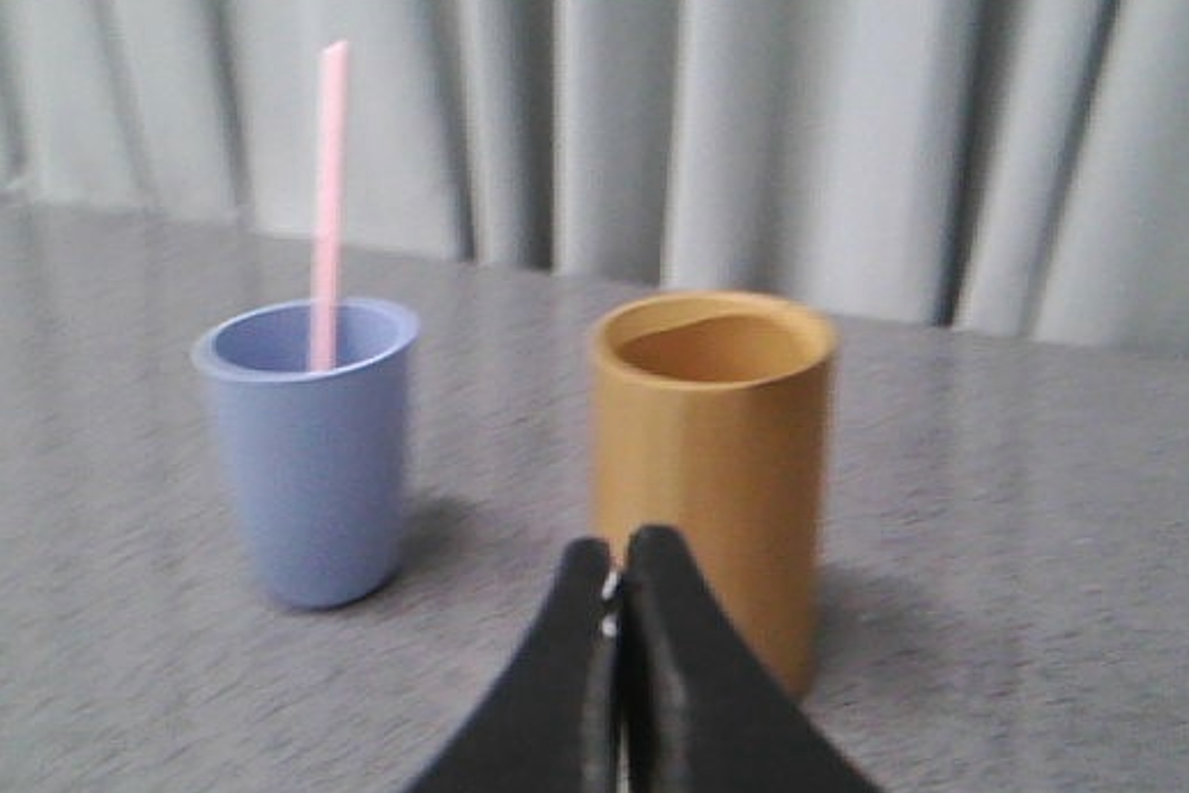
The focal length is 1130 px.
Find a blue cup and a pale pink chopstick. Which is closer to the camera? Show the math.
Blue cup: pixel (309, 440), depth ≈ 40.4 cm
Pale pink chopstick: pixel (334, 58), depth ≈ 47.0 cm
Comparison: 40.4 < 47.0
Closer: blue cup
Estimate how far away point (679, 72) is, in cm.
75.1
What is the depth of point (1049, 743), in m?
0.37
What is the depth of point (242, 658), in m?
0.41
